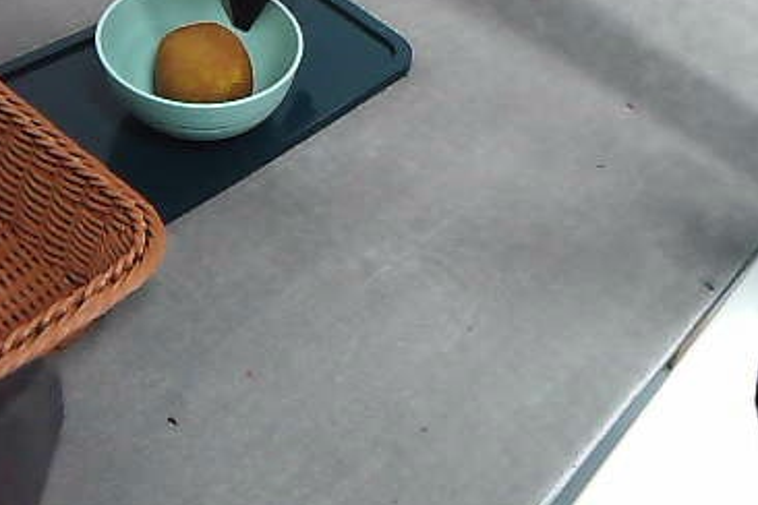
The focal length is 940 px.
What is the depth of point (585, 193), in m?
0.610
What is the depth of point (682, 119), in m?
0.681
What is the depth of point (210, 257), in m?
0.524
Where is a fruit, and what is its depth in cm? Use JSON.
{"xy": [201, 65], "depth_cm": 56.3}
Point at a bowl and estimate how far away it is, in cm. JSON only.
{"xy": [131, 61], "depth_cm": 59.3}
